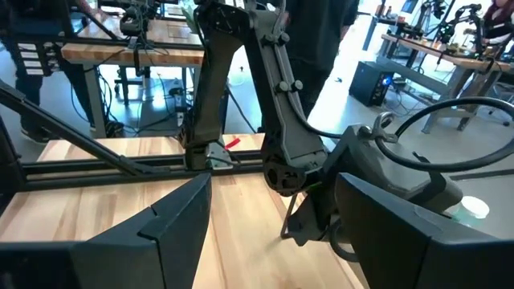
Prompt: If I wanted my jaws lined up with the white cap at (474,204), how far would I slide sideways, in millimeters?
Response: right by 242

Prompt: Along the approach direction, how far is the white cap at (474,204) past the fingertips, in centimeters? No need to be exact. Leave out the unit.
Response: 16

